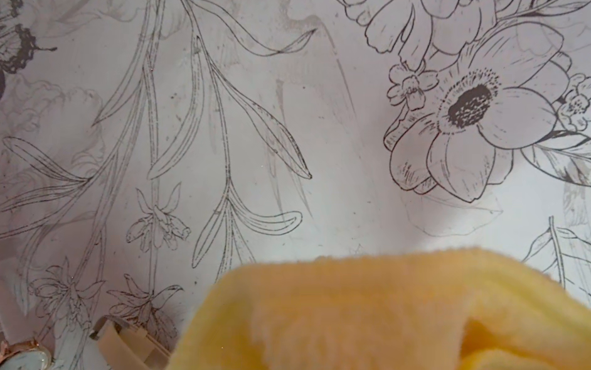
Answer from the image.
* **depth at the spot at (154, 7):** 25.4 cm
* **distance from camera to the spot at (570, 41):** 17.9 cm
* **more distant: the spot at (291, 63) or the spot at (2, 311):** The spot at (2, 311)
* **greater camera distance (the spot at (569, 31), the spot at (133, 75)):** The spot at (133, 75)
* **the spot at (511, 202) observed depth:** 19.2 cm
* **straight-line distance the spot at (2, 311) to the spot at (511, 202):** 28.8 cm
* **line length the spot at (291, 63) to the spot at (133, 75):** 9.4 cm
